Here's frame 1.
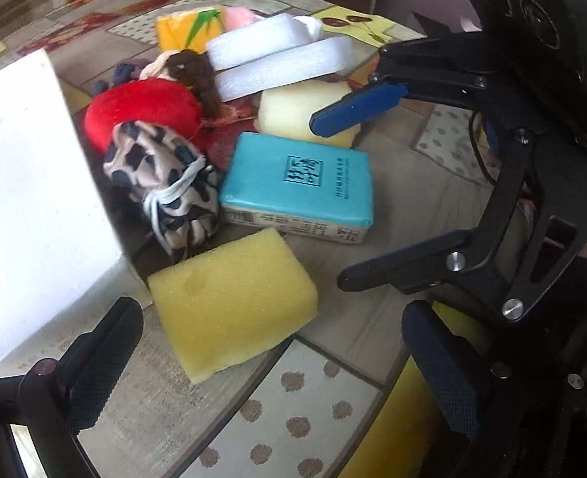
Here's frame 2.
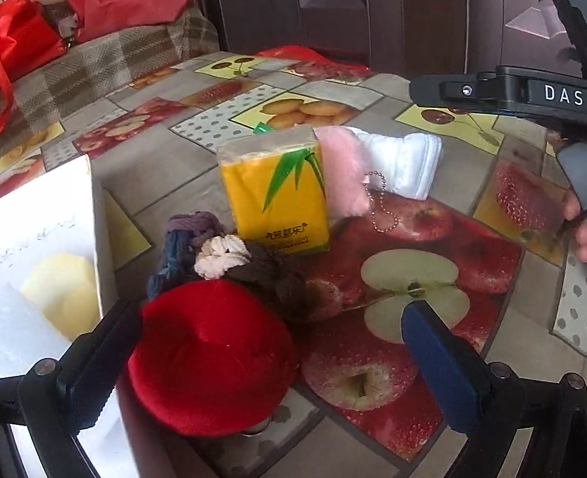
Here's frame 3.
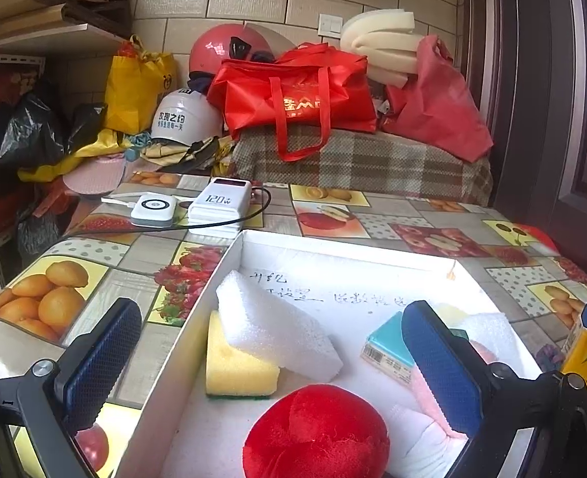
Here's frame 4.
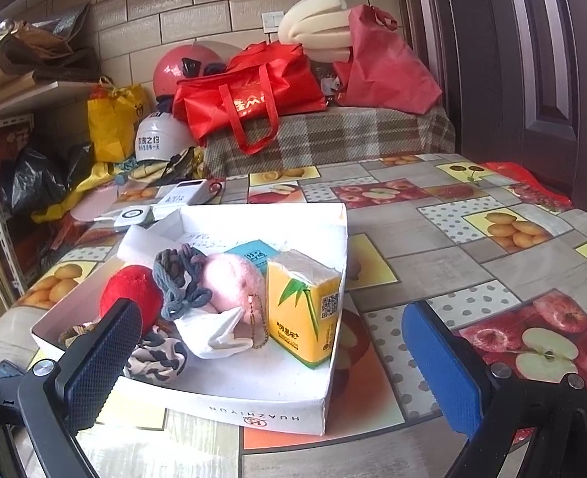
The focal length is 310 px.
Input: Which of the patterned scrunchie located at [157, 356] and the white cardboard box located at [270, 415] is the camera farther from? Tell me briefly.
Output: The patterned scrunchie.
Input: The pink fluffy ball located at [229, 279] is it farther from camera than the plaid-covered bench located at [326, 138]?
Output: Nope
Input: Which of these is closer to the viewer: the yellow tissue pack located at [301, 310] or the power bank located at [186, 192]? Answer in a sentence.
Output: The yellow tissue pack is closest.
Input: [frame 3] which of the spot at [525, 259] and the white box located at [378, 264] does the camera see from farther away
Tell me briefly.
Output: The spot at [525, 259].
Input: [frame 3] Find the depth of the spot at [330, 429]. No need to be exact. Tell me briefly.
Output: 107 mm.
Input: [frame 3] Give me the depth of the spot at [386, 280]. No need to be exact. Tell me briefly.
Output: Roughly 323 mm.
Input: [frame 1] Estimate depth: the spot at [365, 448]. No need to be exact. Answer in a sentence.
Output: Its depth is about 116 mm.
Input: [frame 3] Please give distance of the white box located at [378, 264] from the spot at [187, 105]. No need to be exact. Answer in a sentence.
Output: They're about 697 mm apart.
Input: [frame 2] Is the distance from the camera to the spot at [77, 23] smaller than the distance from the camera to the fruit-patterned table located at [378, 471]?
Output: Nope
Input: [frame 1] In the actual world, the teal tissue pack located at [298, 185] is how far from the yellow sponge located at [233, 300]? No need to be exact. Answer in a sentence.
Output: I get 71 mm.
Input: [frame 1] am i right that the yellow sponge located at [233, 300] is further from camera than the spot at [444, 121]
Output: Nope
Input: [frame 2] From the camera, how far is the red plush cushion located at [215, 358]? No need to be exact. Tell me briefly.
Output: Estimated at 101 mm.
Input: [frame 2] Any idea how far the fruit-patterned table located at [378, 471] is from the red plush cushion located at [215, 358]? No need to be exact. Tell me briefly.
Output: Somewhere around 86 mm.
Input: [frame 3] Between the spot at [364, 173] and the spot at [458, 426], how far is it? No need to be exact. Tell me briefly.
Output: Best guess: 752 mm.
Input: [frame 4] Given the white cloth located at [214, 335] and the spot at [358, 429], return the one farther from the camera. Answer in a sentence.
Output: The farther one is the white cloth located at [214, 335].
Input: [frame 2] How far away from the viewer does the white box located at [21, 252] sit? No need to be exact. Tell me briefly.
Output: About 204 mm.
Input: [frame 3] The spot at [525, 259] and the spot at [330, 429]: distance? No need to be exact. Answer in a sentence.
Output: I'd say 527 mm.
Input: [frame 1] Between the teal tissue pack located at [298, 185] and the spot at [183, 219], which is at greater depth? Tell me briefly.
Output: the teal tissue pack located at [298, 185]
